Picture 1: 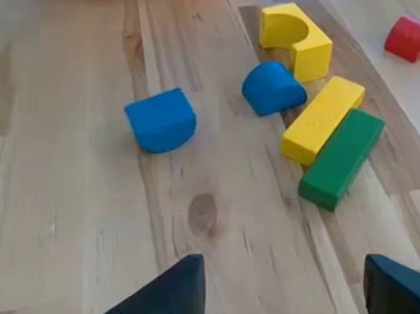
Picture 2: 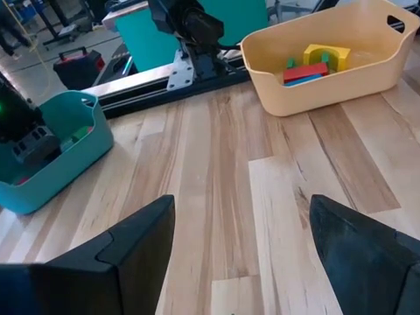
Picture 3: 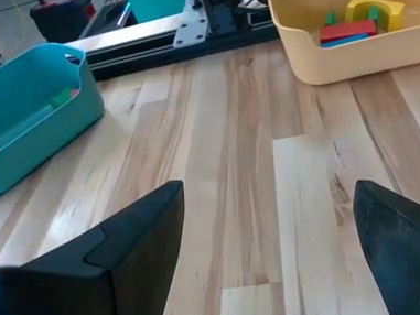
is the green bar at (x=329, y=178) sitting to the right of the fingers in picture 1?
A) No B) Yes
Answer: B) Yes
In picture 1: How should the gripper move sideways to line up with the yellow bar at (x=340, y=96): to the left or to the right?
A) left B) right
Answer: B) right
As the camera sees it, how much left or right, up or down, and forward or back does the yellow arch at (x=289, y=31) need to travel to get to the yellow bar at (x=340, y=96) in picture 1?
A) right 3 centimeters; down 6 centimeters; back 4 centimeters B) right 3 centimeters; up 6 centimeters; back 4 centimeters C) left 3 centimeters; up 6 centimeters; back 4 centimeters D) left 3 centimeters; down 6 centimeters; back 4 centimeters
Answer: A) right 3 centimeters; down 6 centimeters; back 4 centimeters
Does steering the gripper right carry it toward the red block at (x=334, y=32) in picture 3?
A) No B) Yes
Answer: B) Yes
